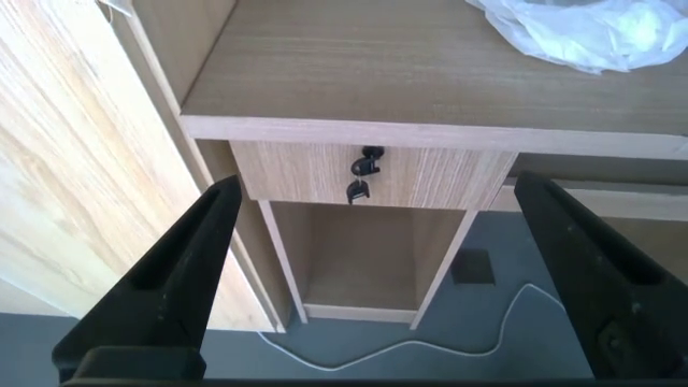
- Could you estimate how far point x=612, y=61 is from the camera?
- 0.32 meters
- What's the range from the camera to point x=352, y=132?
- 0.31 meters
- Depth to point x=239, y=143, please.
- 0.35 meters
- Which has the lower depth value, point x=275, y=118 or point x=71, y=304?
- Point x=275, y=118
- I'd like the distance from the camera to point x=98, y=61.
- 0.26 meters
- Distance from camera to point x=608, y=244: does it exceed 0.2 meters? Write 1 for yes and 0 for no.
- 0
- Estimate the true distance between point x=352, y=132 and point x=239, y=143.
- 0.12 meters
